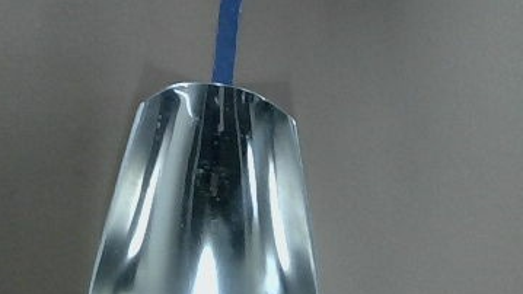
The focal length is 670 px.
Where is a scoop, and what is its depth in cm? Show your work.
Location: (203, 283)
Opposite edges: (95, 261), (313, 261)
Apparent span = 313 - 95 = 218 px
Real span: about 9.5 cm
Distance = focal length * real span / apparent span = 670 * 9.5 / 218 = 29.2 cm
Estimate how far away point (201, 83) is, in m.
0.307
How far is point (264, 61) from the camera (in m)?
0.315
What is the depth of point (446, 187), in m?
0.316
